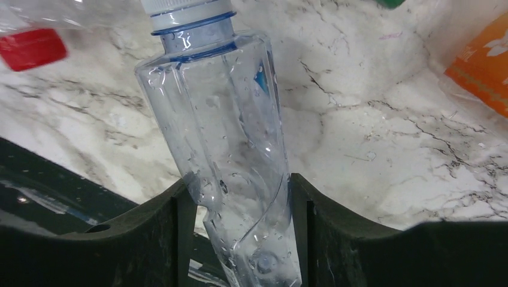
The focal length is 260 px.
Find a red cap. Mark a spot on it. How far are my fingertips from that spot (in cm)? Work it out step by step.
Where the fingertips would meet: at (244, 177), depth ≈ 14.9 cm
Red cap: at (32, 48), depth ≈ 14.0 cm
Ahead = object depth − fingertip depth = 14.0 − 14.9 = -0.9 cm
Right of the fingertips ≈ -11.5 cm
Down from the fingertips ≈ -7.2 cm
Total distance = √(ahead² + right² + down²) = √((-0.9)² + (-11.5)² + (-7.2)²) = 13.6 cm
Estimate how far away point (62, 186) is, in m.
0.27
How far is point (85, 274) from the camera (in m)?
0.05
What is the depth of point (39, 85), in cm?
20.5
